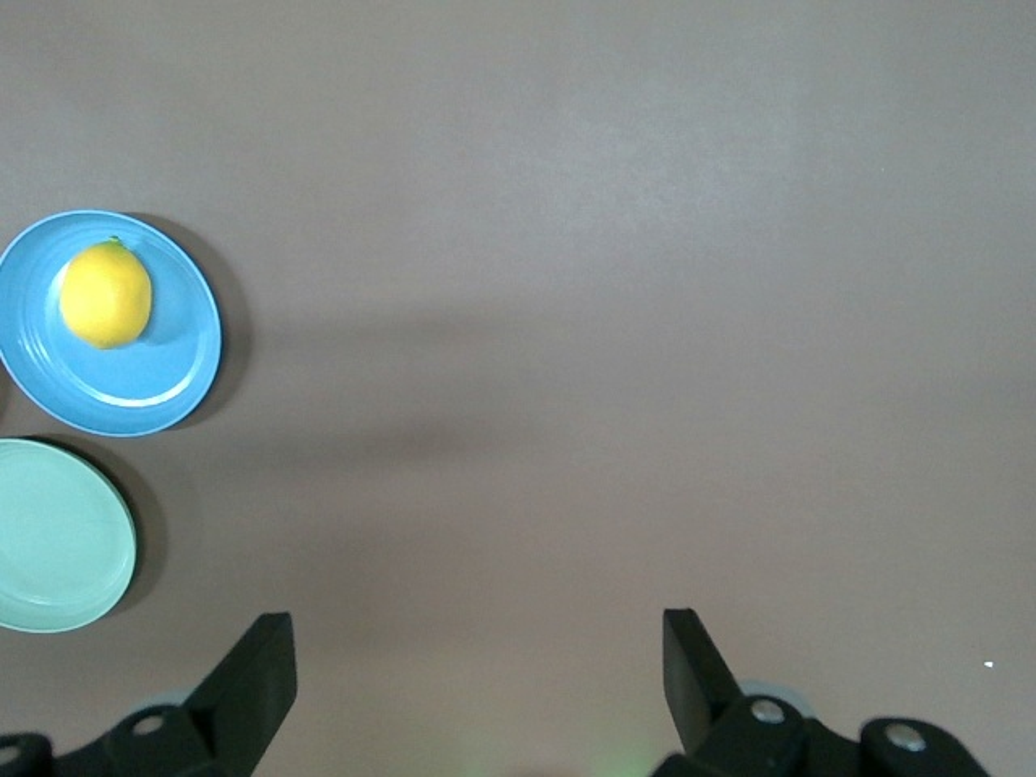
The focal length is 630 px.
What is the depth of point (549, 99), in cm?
52.2
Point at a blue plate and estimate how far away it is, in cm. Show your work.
Location: (131, 389)
Edges: (110, 212), (110, 434)
Span in pixels = 434 − 212 = 222 px
Physical span ≈ 19.7 cm
Distance from the camera = focal length × physical span ÷ span in pixels = 630 × 19.7 ÷ 222 = 55.9 cm
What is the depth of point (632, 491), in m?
0.598
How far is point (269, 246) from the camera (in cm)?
54.9
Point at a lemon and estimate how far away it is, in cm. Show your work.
Location: (106, 287)
Edges: (72, 331), (140, 262)
Span in pixels = √((140 − 72)² + (331 − 262)²) = 97 px
Physical span ≈ 7.6 cm
Distance from the camera = focal length × physical span ÷ span in pixels = 630 × 7.6 ÷ 97 = 49.4 cm
